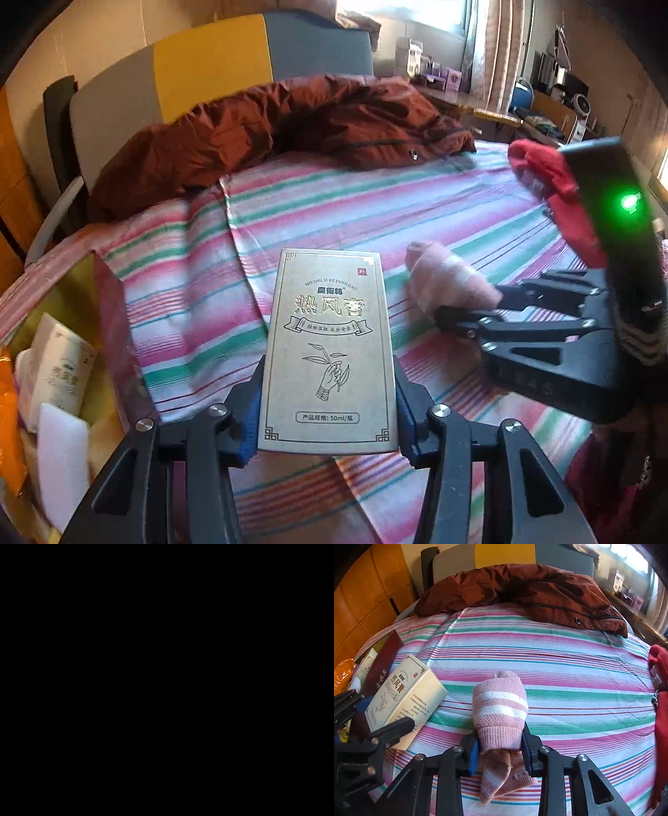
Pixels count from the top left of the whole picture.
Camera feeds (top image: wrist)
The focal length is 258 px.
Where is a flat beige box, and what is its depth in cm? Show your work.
Location: (330, 351)
Edge pixels: (266, 351), (391, 353)
Span in pixels = √((391 - 266)² + (353 - 351)²) = 125 px
Physical span ≈ 5.0 cm
Depth = focal length · physical span / span in pixels = 258 · 5.0 / 125 = 10.3 cm
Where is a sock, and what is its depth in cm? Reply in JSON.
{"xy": [451, 281], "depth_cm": 15.7}
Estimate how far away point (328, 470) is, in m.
0.122
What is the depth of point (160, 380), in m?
0.153
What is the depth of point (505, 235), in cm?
25.6
